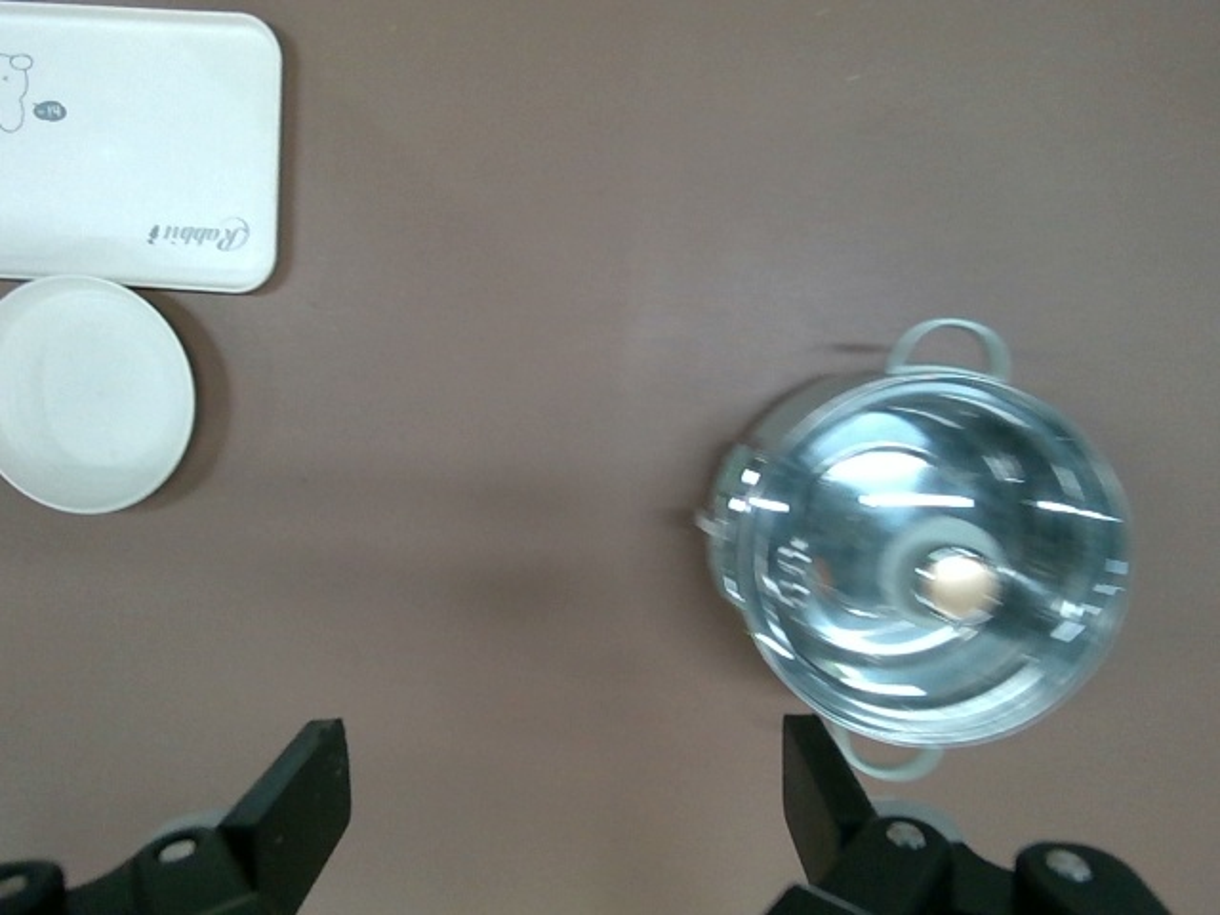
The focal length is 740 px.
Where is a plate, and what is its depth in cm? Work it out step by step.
Pixel: (92, 393)
Edges: (98, 281), (98, 513)
Size in pixels = 513 - 281 = 232 px
Actual size ≈ 19.5 cm
Distance from the camera = focal length * actual size / size in pixels = 740 * 19.5 / 232 = 62.2 cm
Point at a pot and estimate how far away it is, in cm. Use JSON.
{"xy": [915, 563], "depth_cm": 42.4}
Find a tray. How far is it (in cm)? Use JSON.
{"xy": [136, 143], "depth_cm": 60.8}
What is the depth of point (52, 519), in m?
0.648
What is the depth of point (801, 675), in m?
0.487
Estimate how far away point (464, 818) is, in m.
0.642
